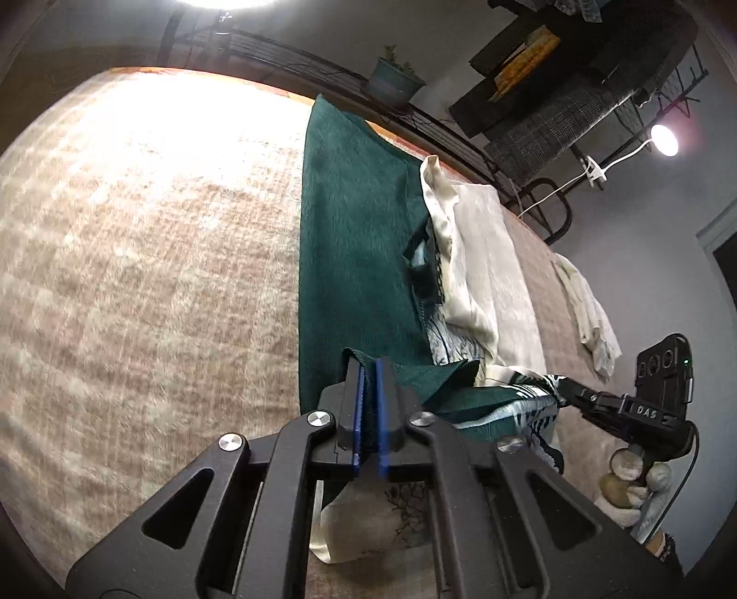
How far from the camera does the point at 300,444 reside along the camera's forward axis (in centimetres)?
6.8

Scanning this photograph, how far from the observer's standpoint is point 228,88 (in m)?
0.229

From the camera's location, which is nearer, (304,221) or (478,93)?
(304,221)

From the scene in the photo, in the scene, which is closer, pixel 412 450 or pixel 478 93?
pixel 412 450

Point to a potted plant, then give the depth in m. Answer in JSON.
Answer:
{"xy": [396, 81], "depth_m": 0.579}

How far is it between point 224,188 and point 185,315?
97mm

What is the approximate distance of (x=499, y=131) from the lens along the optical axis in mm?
653

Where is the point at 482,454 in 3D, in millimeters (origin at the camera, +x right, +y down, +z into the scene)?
(33, 48, 69)

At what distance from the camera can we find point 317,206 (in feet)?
0.636

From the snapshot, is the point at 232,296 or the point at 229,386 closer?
the point at 229,386

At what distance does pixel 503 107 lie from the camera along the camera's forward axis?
604 mm

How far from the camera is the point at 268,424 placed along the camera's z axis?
0.118m

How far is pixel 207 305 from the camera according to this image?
0.131 m

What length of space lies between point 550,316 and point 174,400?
425mm

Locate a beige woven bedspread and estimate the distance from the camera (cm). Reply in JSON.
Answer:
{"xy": [138, 258], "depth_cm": 11.9}

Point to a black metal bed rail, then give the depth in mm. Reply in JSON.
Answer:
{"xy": [435, 125], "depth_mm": 823}

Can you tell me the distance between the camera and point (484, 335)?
0.701 ft

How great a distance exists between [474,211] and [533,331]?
0.563 feet

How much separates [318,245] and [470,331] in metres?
0.133

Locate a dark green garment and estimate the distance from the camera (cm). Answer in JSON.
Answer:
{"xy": [355, 240], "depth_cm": 19.6}

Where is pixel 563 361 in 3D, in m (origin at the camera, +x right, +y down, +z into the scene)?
(0.265, 0.095, 0.311)
